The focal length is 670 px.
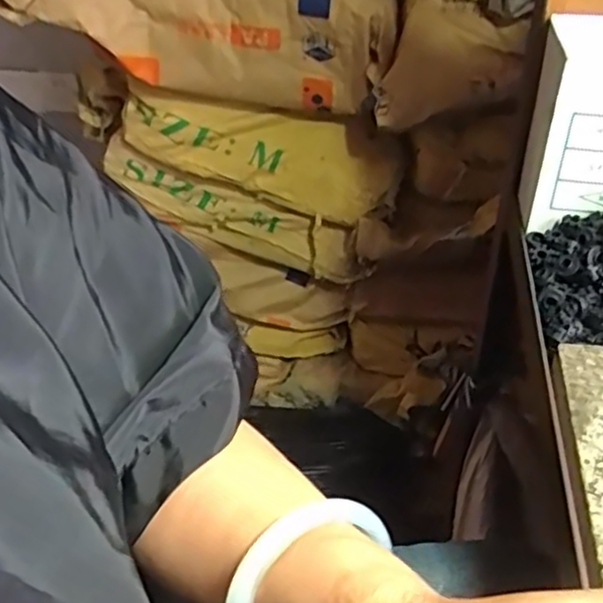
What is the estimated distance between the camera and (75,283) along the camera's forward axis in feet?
0.89

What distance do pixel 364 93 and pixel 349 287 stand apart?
14.44 inches

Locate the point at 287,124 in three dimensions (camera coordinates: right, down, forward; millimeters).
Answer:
(-17, -275, 1088)

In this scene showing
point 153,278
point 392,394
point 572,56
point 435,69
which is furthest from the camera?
point 392,394

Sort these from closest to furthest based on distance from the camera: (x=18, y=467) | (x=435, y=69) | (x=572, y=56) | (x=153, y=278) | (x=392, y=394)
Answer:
(x=18, y=467) < (x=153, y=278) < (x=572, y=56) < (x=435, y=69) < (x=392, y=394)

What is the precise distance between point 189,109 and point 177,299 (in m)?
0.83

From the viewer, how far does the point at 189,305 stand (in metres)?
0.33

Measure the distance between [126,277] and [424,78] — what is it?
2.520 feet

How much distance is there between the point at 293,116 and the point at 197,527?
2.956 ft

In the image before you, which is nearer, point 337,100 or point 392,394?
point 337,100

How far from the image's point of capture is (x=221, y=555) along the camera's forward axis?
9.76 inches

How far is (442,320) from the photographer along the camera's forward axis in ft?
4.20

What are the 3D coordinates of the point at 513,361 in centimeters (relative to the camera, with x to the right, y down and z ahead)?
(23.1, 6.5, 70.9)

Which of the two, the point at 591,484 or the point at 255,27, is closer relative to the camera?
the point at 591,484

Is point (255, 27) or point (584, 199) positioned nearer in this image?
point (584, 199)

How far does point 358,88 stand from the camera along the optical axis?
99.3 centimetres

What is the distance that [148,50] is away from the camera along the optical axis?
1.03 m

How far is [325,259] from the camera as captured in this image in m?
1.21

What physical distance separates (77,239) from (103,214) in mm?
24

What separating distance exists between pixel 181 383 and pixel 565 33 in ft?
1.23

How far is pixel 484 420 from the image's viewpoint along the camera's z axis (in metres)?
0.81

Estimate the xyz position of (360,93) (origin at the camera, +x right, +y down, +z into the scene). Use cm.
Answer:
(8.9, -30.0, 99.6)

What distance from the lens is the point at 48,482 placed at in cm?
19.3
